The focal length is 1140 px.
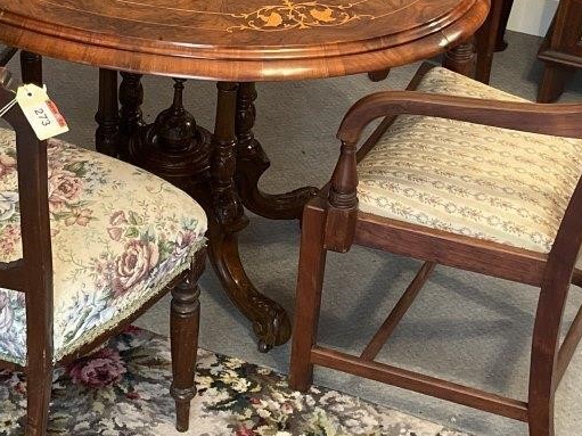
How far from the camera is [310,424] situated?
2092mm

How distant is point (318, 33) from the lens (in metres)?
1.70

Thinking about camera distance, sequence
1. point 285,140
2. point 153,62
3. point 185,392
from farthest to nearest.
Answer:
point 285,140 > point 185,392 > point 153,62

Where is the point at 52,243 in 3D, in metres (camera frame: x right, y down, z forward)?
(-0.35, 0.04, 1.67)

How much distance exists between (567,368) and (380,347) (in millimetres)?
378

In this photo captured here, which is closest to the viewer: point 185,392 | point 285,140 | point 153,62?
point 153,62

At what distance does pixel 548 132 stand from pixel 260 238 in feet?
3.11

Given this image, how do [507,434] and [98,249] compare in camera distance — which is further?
[507,434]

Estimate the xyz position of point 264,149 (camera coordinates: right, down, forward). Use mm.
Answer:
(-64, -168, 2799)

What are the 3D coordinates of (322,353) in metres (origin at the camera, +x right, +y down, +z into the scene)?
(0.06, 0.24, 2.07)

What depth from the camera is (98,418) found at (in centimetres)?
205

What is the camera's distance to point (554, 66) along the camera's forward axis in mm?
2975

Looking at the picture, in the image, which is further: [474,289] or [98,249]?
[474,289]

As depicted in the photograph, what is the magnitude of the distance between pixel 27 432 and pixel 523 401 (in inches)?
35.1

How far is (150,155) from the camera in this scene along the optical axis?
234 centimetres

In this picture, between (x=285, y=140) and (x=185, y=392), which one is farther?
(x=285, y=140)

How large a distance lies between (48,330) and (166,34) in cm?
46

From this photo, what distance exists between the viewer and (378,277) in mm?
2456

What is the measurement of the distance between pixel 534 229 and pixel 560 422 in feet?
1.55

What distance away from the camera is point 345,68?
1.67m

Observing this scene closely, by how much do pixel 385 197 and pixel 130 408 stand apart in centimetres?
61

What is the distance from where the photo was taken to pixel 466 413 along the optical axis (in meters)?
2.16

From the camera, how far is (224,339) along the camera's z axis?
2.25 meters
